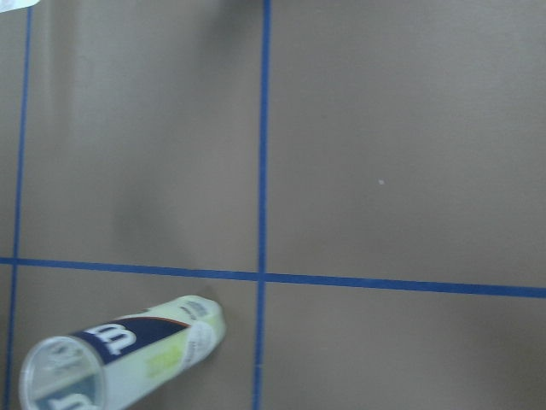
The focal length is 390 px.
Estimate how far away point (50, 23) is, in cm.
59.8
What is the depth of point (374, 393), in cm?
42.2
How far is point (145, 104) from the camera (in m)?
0.535
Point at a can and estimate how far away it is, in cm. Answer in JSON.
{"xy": [103, 366], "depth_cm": 30.0}
